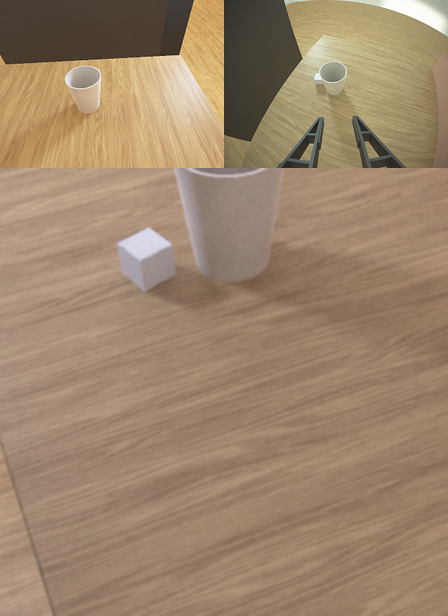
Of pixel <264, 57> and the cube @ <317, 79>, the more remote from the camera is pixel <264, 57>.
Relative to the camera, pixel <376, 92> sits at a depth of 408 millimeters.
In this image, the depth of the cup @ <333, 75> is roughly 411 millimeters.
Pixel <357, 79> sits 445 millimeters from the camera.
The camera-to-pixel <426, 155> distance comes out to 240 millimeters.
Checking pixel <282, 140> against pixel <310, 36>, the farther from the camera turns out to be pixel <310, 36>.
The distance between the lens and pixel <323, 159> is 283 millimeters.
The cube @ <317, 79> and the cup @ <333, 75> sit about 63 millimeters from each other.
